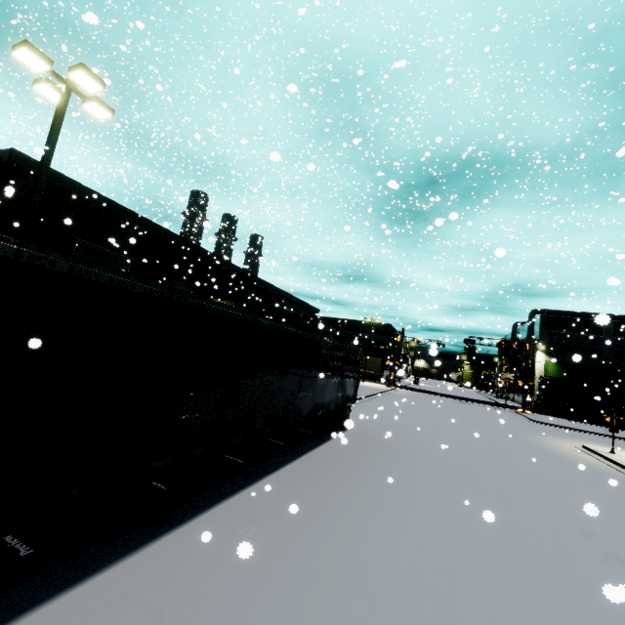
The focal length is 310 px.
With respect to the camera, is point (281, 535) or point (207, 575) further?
point (281, 535)

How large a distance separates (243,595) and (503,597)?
13.7 feet

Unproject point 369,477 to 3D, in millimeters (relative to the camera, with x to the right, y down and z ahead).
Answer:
(1721, 4957, 9414)

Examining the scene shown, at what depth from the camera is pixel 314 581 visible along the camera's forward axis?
473 cm

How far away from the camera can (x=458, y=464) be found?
40.5 feet

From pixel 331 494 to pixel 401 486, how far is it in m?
2.53

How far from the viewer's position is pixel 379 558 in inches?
218

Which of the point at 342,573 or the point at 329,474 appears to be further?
the point at 329,474

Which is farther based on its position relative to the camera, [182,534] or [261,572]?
[182,534]

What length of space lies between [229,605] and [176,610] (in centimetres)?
65

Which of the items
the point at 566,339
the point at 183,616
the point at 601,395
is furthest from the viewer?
the point at 566,339

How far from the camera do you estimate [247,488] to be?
24.2 ft

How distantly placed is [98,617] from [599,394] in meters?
59.2

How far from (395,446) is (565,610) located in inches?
339

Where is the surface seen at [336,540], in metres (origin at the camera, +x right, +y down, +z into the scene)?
(0.45, 4.28, 5.87)

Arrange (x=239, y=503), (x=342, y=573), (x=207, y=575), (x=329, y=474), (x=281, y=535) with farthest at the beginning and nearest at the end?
(x=329, y=474) > (x=239, y=503) > (x=281, y=535) > (x=342, y=573) > (x=207, y=575)

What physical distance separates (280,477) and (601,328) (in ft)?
192

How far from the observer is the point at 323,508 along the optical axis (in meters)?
7.02

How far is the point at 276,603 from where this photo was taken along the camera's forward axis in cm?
420

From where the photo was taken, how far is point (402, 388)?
47.6 meters

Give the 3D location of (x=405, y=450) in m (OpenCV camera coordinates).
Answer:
(3.91, 5.80, 13.12)

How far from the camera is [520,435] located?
22484mm

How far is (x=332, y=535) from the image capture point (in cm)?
600
